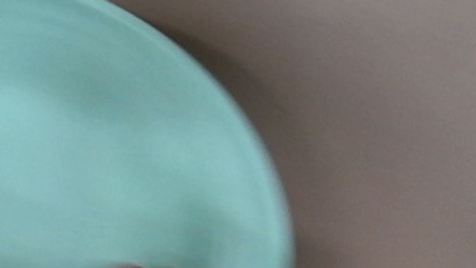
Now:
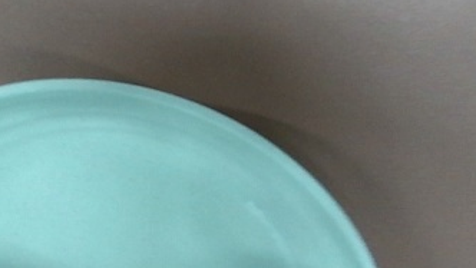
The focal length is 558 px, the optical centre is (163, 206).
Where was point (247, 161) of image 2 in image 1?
[163, 72]
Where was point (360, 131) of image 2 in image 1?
[273, 55]
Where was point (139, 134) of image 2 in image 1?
[56, 37]
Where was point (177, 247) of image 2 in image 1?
[88, 161]
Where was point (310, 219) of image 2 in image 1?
[220, 136]
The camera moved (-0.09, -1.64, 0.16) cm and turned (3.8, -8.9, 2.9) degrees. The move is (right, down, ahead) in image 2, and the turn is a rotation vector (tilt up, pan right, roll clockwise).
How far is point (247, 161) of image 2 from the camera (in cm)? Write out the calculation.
Same point in image 1: (163, 72)
Lens distortion: small
Without the rotation = (163, 72) rotated by (-3.8, 8.9, -2.9) degrees = (244, 107)
Disparity in y = 107 - 161 = -54 px
Pixels from centre = 107 - 206 = -99 px
Depth = (focal length * move down - pixels from centre * move ahead) / disparity = (558 * (-1.64) - (-99) * 0.16) / (-54) = (-915.12 - (-15.84)) / (-54) = -899.28 / (-54) = 16.7 cm
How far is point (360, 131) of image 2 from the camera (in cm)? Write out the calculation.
Same point in image 1: (273, 55)
Lens distortion: small
Without the rotation = (273, 55) rotated by (-3.8, 8.9, -2.9) degrees = (357, 81)
Disparity in y = 81 - 131 = -50 px
Pixels from centre = 81 - 206 = -125 px
Depth = (focal length * move down - pixels from centre * move ahead) / disparity = (558 * (-1.64) - (-125) * 0.16) / (-50) = (-915.12 - (-20)) / (-50) = -895.12 / (-50) = 17.9 cm
